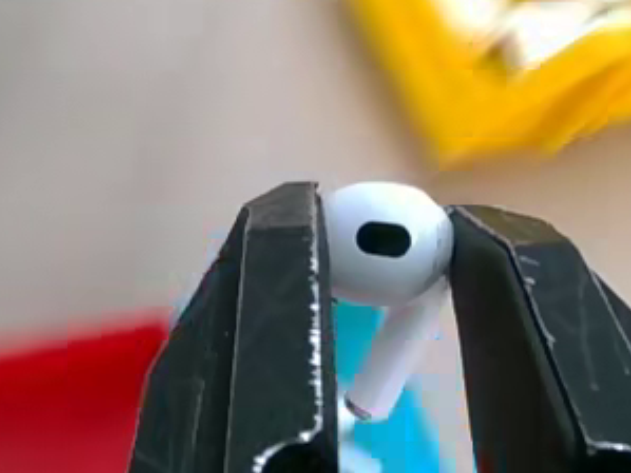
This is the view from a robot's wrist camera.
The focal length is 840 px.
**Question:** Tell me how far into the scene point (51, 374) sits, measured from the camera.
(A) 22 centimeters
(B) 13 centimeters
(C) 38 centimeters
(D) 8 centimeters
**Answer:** A

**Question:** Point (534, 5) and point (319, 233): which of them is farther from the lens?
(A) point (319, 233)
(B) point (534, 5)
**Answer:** B

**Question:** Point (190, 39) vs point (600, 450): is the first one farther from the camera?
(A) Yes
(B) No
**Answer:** A

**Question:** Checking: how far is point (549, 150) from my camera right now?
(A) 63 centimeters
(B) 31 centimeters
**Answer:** B

